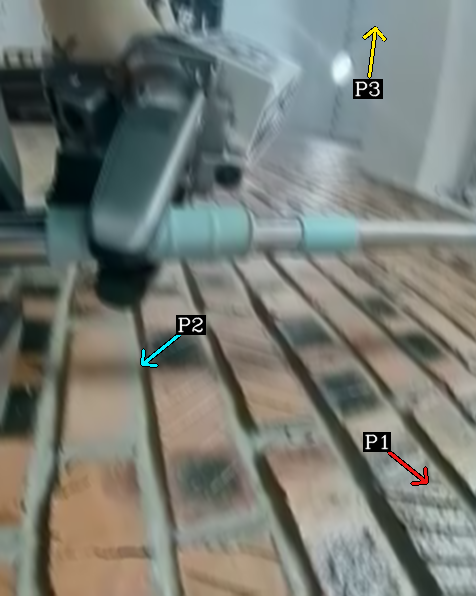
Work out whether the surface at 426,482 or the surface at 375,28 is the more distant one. Measured from the camera, the farther of the surface at 426,482 and the surface at 375,28 is the surface at 375,28.
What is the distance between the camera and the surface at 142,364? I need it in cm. From the lens, the surface at 142,364 is about 23.7 centimeters away.
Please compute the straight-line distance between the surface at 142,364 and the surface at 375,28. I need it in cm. The real-world distance between the surface at 142,364 and the surface at 375,28 is approximately 611.3 centimeters.
